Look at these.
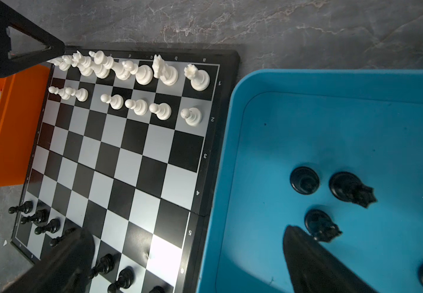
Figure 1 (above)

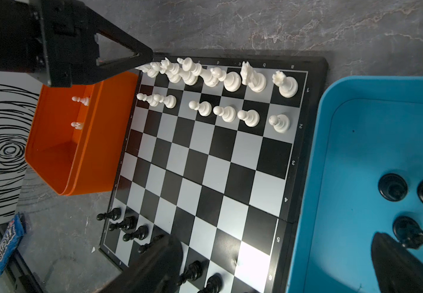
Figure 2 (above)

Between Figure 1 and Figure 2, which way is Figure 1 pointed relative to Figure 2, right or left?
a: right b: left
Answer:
a
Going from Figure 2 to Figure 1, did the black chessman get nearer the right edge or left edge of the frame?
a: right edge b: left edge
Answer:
b
